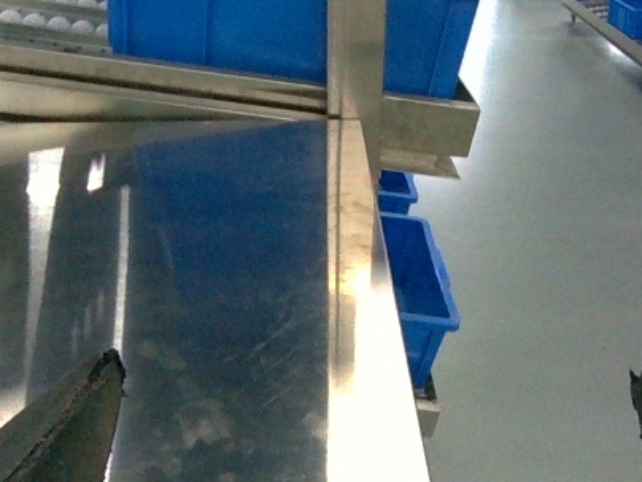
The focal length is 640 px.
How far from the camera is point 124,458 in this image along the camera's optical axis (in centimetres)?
33.5

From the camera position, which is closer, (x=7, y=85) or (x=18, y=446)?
(x=18, y=446)

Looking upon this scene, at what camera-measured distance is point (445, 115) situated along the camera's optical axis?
803 mm

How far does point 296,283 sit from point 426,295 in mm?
774

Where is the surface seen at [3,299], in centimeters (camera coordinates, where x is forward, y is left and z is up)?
(45.1, 22.7, -4.2)

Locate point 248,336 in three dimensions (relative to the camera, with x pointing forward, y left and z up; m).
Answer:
(0.419, 0.047, -0.063)

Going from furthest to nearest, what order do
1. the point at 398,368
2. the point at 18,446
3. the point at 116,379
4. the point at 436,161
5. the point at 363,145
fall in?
the point at 436,161, the point at 363,145, the point at 398,368, the point at 116,379, the point at 18,446

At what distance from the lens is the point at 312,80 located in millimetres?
814

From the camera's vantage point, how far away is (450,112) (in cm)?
80.2

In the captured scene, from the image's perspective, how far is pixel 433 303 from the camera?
1165 millimetres

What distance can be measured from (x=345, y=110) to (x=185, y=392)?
457mm

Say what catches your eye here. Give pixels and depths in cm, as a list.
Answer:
- small blue crate [420,291]: 124.2 cm

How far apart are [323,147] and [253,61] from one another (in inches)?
7.68

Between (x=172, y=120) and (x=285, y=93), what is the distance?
14.3cm

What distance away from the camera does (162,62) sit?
77.1cm

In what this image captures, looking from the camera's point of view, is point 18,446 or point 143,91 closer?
point 18,446

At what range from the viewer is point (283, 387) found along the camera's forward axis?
380 millimetres

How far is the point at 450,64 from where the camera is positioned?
0.801 m
